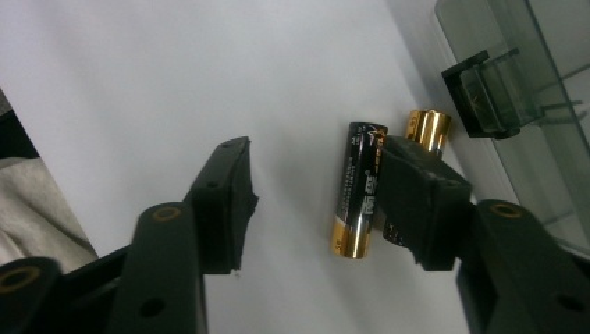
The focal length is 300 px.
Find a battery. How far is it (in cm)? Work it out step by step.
Pixel: (365, 138)
Edge pixels: (348, 256), (368, 124)
Span in pixels = sqrt((368 - 348)^2 + (256 - 124)^2) = 134 px
Real span ≈ 4.9 cm
Depth = focal length * real span / span in pixels = 300 * 4.9 / 134 = 11.0 cm
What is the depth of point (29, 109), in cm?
12.3
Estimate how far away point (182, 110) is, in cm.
11.9
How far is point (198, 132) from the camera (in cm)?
12.0
